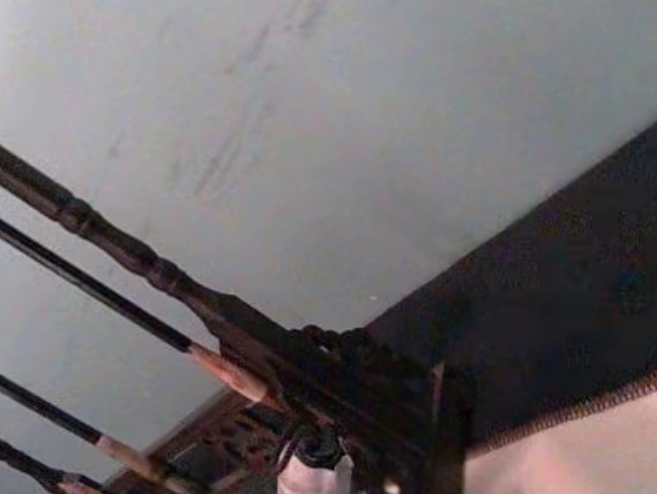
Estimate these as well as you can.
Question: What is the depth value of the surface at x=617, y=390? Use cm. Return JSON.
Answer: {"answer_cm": 25}

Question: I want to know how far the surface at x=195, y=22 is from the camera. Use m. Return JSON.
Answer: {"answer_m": 0.36}

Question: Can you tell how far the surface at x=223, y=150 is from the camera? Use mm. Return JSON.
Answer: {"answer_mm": 416}

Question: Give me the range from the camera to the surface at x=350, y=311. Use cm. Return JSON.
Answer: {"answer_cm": 50}

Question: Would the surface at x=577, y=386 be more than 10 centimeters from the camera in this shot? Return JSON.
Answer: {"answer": true}

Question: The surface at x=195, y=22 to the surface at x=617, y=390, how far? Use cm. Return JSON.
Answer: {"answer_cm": 27}

